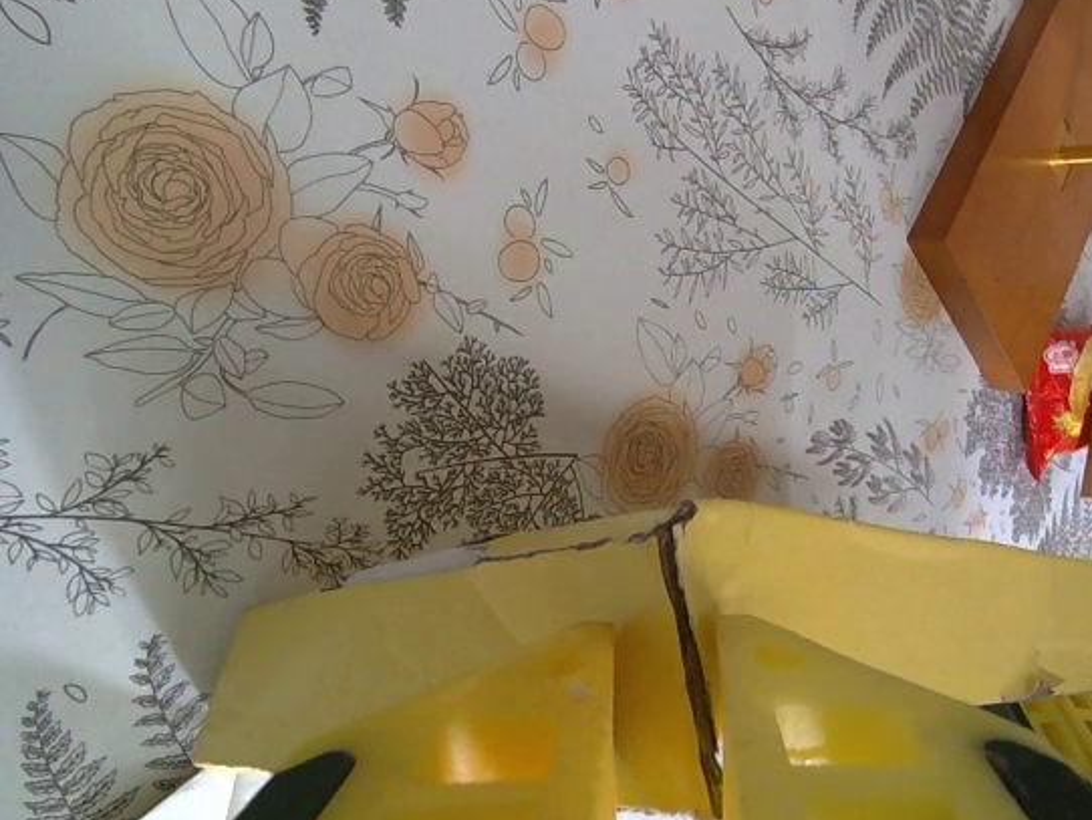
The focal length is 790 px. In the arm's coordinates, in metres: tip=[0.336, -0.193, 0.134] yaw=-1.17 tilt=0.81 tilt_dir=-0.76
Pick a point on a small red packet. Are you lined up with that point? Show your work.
Small red packet: pixel (1072, 367)
Going straight down, the gripper lands at: (554, 603)
Error right in the image: about 0.391 m
Error up in the image: about -0.018 m, ignoring height (the point only appears above the landing spot because of the viewpoint)
Image right, in the arm's axes = (cos(yaw), sin(yaw)) = (cos(-1.17), sin(-1.17)) = (0.390, -0.921)
Image up, in the arm's axes = (-sin(yaw), cos(yaw)) = (0.921, 0.390)
Move = error right * image right + error up * image up = 0.391 * (0.390, -0.921) + (-0.018) * (0.921, 0.390) = (0.136, -0.367) m
Goal = tip + move = (0.336, -0.193) + (0.136, -0.367) = (0.472, -0.560) m
Distance to move = sqrt(0.136^2 + (-0.367)^2) = 0.391 m
Lined up (within 0.02 m)? 0.391 >= 0.02, so no
